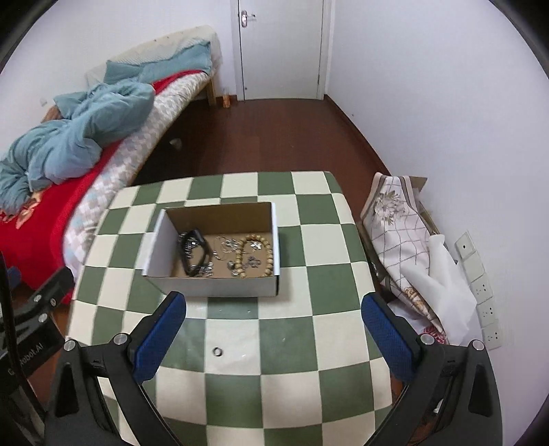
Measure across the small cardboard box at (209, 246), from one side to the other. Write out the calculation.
Actual size ≈ 13.8 cm
Edges: (209, 205), (211, 297)
Size in pixels = √((211 - 209)² + (297 - 205)²) = 92 px
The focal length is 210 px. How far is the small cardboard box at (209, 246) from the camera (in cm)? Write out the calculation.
Distance = focal length · actual size / size in pixels = 210 · 13.8 / 92 = 31.5 cm
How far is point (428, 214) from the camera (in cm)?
71.5
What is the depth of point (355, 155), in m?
1.312
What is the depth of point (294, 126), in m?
1.543
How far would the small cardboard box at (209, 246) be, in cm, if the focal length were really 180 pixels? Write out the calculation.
Distance = focal length · actual size / size in pixels = 180 · 13.8 / 92 = 27.0 cm
